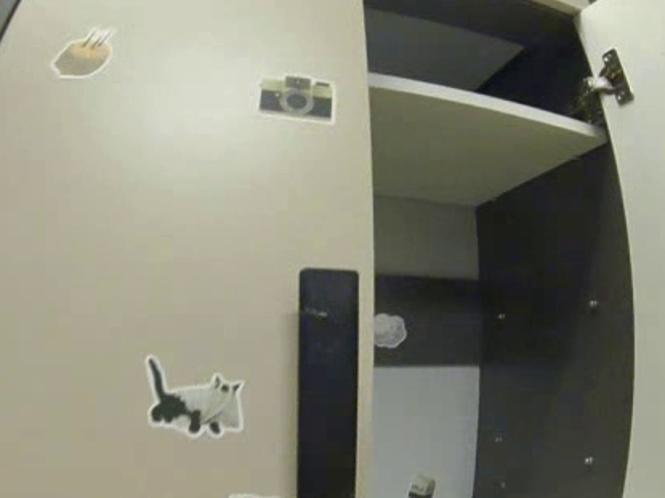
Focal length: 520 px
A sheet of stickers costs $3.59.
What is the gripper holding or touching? No gripper is visible in the photo, and nothing can be seen being held.
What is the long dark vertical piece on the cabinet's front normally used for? Pulling the door open
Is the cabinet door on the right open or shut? Open
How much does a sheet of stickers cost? A sheet of stickers costs $3.59.
Is the spot seen at (454, 136) at less than 100 centimetres from the camera? Answer yes or no. yes
Of point (286, 324) and point (598, 359), which has the smaller depth? point (286, 324)
Please determine how far apart the spot seen at (454, 136) and point (635, 31) are. Answer in centimetres. 21
